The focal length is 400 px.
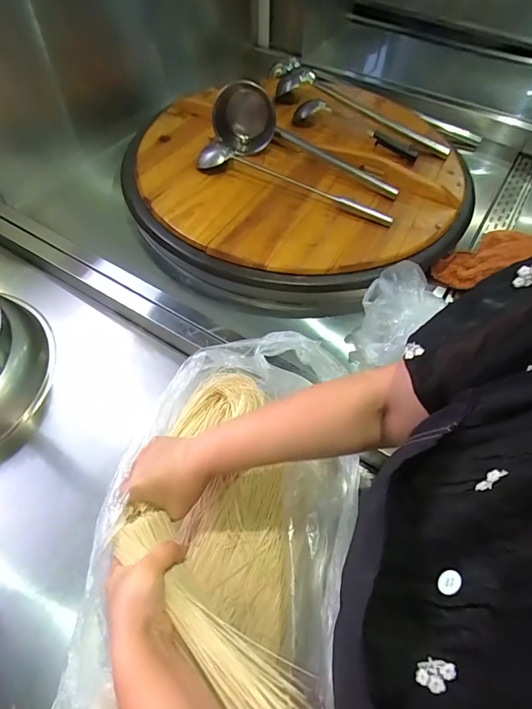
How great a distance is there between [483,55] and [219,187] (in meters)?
1.210

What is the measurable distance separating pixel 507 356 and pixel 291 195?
0.720 meters

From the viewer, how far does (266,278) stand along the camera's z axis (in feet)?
2.483

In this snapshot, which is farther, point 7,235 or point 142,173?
point 142,173

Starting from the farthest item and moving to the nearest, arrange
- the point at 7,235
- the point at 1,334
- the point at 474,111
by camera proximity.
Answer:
the point at 474,111 → the point at 7,235 → the point at 1,334

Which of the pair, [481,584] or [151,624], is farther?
[151,624]

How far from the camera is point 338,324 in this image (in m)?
0.790

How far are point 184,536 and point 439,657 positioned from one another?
0.390 meters

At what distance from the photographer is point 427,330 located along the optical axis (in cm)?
33.7

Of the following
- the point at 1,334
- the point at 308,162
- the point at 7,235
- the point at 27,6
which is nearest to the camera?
the point at 1,334

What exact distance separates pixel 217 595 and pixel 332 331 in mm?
507

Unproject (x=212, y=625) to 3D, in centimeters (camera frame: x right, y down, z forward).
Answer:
(-5.0, 25.0, 36.9)

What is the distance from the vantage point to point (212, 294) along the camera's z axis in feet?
2.694

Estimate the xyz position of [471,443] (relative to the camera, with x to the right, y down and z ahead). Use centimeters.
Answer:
(12.1, 5.3, 23.5)

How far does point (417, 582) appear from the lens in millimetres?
220

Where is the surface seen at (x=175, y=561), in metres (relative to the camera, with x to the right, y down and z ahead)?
(-0.091, 0.208, 0.400)

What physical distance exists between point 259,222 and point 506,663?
0.760 m

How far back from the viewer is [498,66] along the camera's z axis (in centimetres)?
138.8

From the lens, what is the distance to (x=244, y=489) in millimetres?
541

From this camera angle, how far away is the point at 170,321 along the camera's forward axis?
704 millimetres

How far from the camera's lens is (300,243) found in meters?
0.790

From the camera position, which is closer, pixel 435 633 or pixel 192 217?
pixel 435 633

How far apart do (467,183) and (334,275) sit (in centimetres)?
46.0
